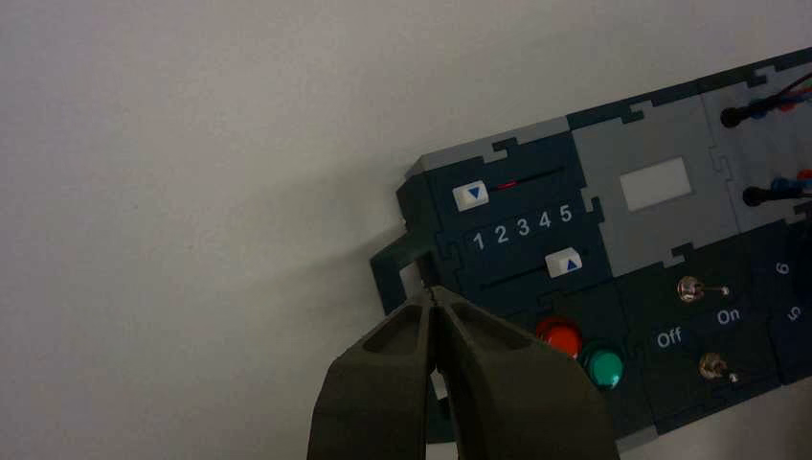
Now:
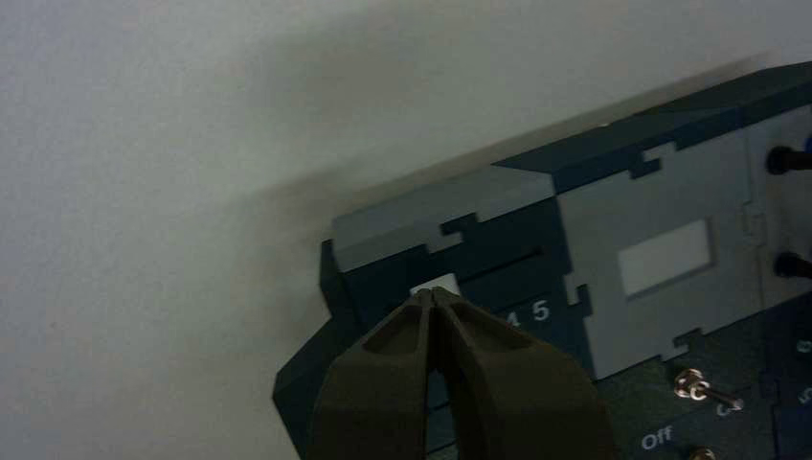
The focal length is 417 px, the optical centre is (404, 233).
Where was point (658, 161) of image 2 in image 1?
[641, 112]
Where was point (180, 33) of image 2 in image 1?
[309, 47]
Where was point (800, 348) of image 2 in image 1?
[778, 269]
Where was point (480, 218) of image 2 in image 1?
[519, 142]
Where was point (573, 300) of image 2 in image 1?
[589, 208]
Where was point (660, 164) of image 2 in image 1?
[642, 114]
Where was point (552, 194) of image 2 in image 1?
[568, 129]
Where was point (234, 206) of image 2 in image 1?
[332, 164]
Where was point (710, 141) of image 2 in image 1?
[677, 101]
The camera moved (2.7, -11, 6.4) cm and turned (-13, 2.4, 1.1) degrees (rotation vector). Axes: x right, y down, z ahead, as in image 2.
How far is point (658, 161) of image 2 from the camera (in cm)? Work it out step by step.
Same point in image 1: (641, 112)
Lens distortion: small
With the camera's turn undone = (641, 112) rotated by (13, -2.4, -1.1) degrees = (637, 0)
Disparity in y = 0 − 161 = -161 px
Pixels from centre = 0 − 233 = -233 px
Depth = (focal length × move down − pixels from centre × move ahead) / disparity = (417 × (-11) − (-233) × 6.4) / (-161) = (-4587 − (-1491.2)) / (-161) = -3095.8 / (-161) = 19.2 cm
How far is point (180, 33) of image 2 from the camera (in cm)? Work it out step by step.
Same point in image 1: (309, 47)
Lens distortion: small
With the camera's turn undone = (309, 47) rotated by (13, -2.4, -1.1) degrees = (270, -82)
Disparity in y = -82 − 33 = -115 px
Pixels from centre = -82 − 233 = -315 px
Depth = (focal length × move down − pixels from centre × move ahead) / disparity = (417 × (-11) − (-315) × 6.4) / (-115) = (-4587 − (-2016)) / (-115) = -2571 / (-115) = 22.4 cm
